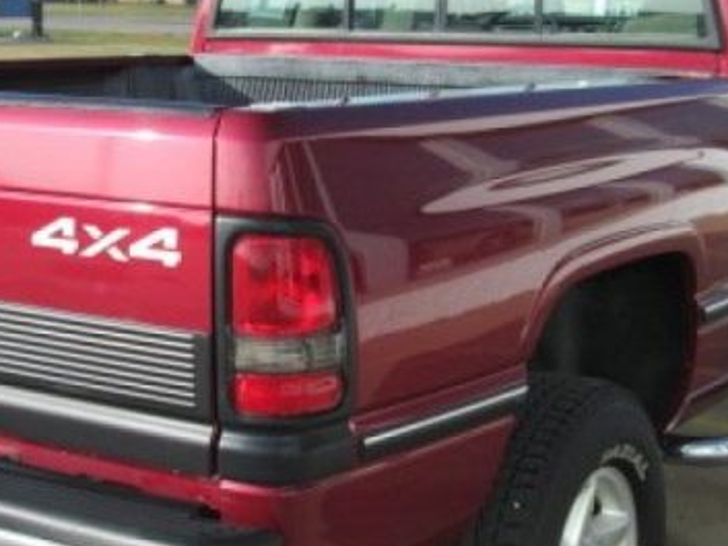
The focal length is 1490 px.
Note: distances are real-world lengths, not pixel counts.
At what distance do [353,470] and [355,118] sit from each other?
62 cm

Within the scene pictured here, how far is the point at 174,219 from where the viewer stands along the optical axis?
2543 mm

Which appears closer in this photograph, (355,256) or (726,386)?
(355,256)

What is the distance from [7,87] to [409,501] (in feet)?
8.28

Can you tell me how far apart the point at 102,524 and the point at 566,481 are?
104 centimetres

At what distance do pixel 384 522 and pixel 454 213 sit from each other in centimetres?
59

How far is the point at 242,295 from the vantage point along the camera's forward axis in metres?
2.51

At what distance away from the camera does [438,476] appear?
285cm

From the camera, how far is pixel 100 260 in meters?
2.62

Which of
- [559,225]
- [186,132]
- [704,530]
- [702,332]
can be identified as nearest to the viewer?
[186,132]

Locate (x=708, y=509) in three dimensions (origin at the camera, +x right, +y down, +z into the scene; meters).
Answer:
(1.12, 0.77, 4.93)

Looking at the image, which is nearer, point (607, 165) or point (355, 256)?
point (355, 256)

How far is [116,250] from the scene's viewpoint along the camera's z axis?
2598mm

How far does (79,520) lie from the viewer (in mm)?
2594

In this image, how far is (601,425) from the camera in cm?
326

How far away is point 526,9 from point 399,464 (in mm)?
2292

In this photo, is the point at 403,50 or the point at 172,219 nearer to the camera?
the point at 172,219

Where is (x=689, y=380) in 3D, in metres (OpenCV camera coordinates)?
(0.83, 0.27, 3.86)

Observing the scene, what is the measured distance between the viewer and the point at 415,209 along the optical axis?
8.92 ft

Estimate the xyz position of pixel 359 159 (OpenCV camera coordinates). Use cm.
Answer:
(-1, -20, 262)

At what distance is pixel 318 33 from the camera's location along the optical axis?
16.8 ft

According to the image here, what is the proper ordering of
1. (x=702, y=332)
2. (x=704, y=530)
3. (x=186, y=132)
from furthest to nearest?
(x=704, y=530) > (x=702, y=332) > (x=186, y=132)

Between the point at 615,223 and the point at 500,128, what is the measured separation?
0.52 m
